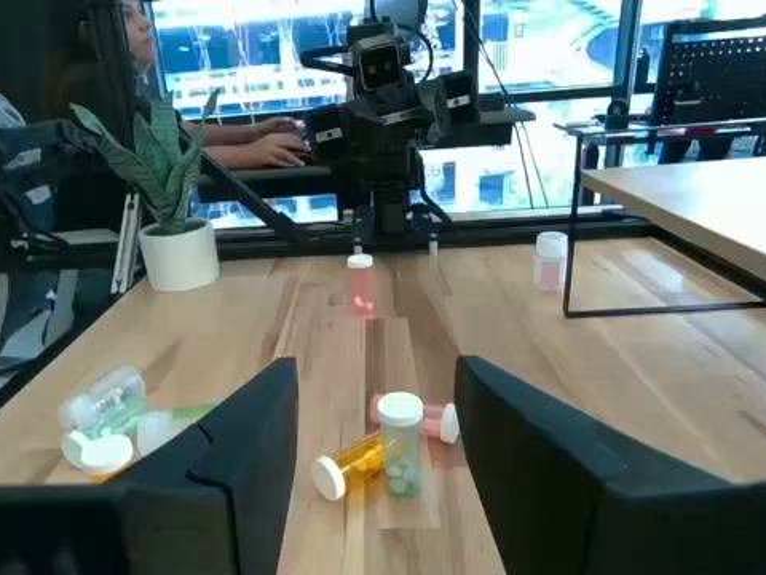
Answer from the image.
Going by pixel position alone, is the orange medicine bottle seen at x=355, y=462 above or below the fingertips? below
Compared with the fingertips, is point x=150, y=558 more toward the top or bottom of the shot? bottom
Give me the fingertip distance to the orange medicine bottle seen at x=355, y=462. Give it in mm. 237
